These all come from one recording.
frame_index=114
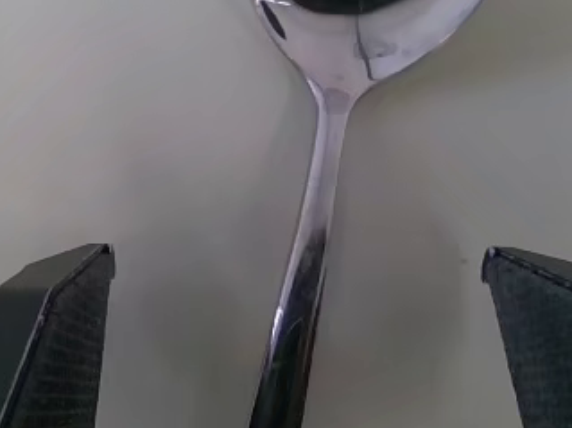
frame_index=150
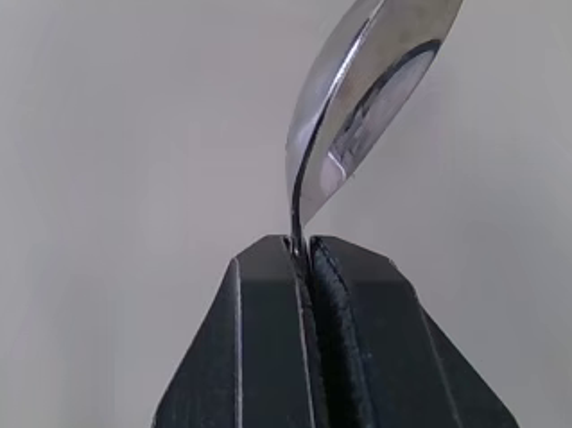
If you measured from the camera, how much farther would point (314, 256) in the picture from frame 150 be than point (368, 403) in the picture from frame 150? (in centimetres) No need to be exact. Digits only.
2
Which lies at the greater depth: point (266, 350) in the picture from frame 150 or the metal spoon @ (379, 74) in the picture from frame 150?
metal spoon @ (379, 74) in the picture from frame 150
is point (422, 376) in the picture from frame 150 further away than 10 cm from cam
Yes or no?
No.
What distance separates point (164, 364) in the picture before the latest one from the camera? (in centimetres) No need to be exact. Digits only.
10
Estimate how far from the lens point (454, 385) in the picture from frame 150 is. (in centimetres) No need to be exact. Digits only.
7
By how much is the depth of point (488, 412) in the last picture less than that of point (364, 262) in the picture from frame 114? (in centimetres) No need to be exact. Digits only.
4
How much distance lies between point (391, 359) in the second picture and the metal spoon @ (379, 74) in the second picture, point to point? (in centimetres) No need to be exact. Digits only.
5
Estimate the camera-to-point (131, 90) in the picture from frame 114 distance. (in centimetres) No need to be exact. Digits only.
12
